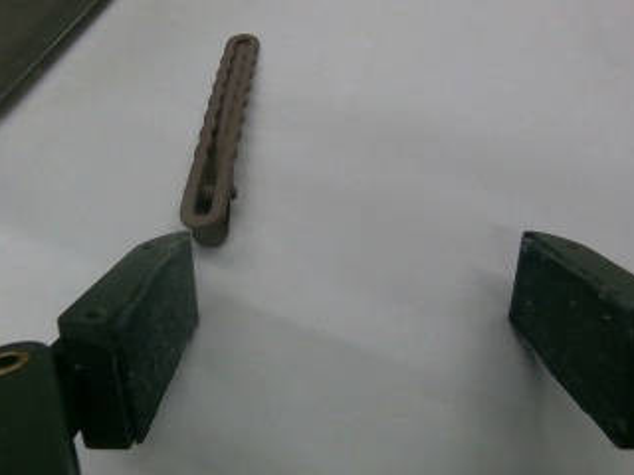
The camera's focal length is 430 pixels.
The Euclidean distance from the brown clip at (218, 139) to the point at (26, 198) measures 56 mm.
The z-distance from the camera to the brown clip at (218, 139) is 118 mm.
The camera sees the point at (333, 379) at a depth of 95 mm.
